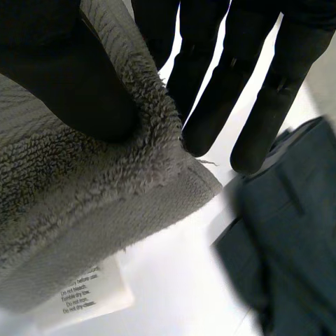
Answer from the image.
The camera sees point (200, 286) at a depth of 23.5 centimeters.
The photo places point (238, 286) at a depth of 25.5 centimeters.
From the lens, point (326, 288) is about 25.1 centimeters away.
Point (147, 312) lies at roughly 19.5 centimeters from the camera.
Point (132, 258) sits 19.8 centimeters from the camera.
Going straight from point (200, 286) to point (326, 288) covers 11.7 centimeters.
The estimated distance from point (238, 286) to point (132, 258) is 11.5 centimeters.
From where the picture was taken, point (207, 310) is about 23.3 centimeters away.
